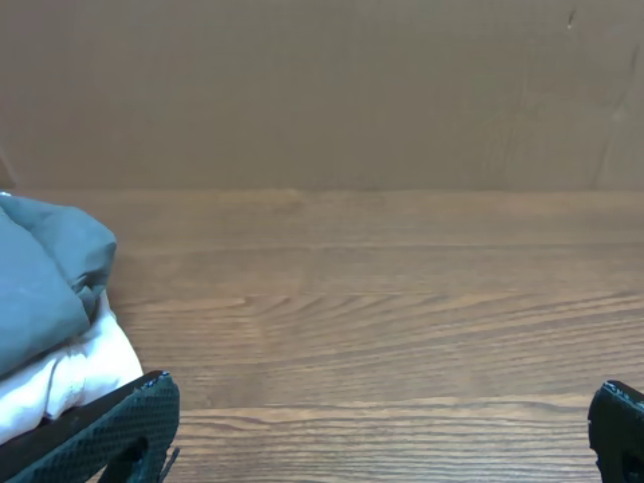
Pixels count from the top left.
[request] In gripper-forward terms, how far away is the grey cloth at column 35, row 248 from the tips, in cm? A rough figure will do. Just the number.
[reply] 19
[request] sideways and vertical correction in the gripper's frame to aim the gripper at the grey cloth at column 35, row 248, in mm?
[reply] 235 left, 58 down
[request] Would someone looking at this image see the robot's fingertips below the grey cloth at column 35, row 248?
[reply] yes
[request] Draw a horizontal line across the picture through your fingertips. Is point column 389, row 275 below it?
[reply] no
